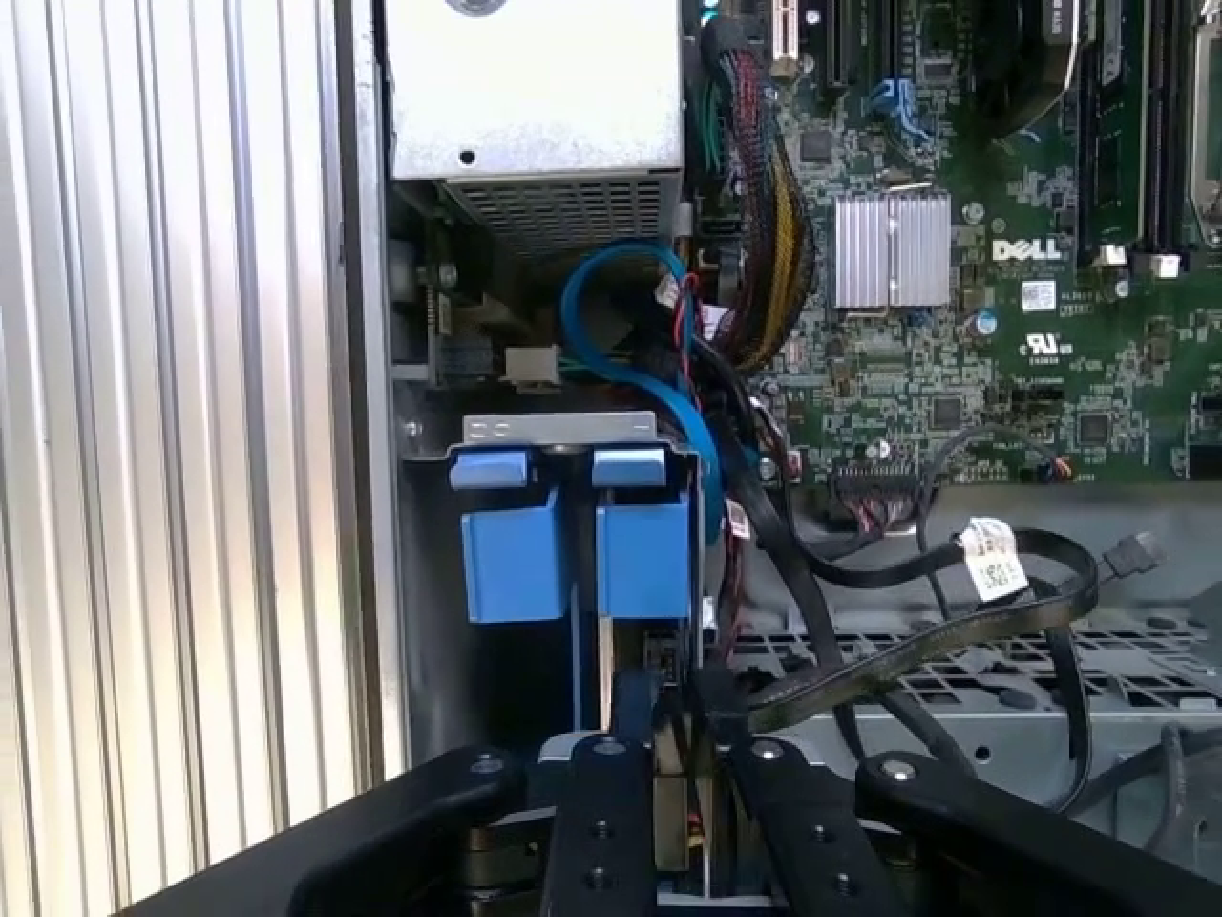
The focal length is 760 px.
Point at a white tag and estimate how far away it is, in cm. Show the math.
Position in the image: (993, 558)
Edge pixels: (965, 565), (1016, 550)
Span in the image = sqrt((1016 - 965)^2 + (565 - 550)^2) = 53 px
Physical span ≈ 1.4 cm
Depth = focal length * physical span / span in the image = 760 * 1.4 / 53 = 20.1 cm
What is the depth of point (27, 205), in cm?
33.0
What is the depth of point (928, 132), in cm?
28.9
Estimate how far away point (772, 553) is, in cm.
20.3
